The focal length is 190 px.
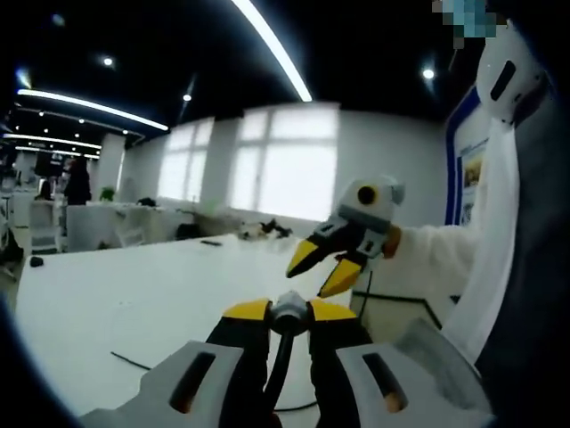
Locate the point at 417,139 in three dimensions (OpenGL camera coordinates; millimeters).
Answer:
(1781, 1036, -1995)

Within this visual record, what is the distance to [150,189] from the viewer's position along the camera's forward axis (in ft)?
12.506

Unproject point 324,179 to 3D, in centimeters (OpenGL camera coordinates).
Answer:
(49.3, 47.2, -246.4)

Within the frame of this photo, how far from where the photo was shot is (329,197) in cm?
244.5

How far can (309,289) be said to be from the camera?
2.600ft

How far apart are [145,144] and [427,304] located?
710.4 cm

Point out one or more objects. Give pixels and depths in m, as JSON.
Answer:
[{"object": "gland", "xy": [289, 306], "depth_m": 0.097}]

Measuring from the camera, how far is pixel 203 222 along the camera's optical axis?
255.0cm

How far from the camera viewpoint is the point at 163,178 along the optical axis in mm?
3609

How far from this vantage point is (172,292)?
0.545m

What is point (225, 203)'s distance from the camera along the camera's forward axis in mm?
2987

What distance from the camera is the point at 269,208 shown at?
107.31 inches

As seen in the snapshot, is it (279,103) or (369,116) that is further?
(279,103)

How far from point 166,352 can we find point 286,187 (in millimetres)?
2482

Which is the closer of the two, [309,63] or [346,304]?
[346,304]

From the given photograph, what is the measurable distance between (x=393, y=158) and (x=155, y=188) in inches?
191.60

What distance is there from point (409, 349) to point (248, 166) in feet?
9.665

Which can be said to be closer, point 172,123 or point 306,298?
point 306,298
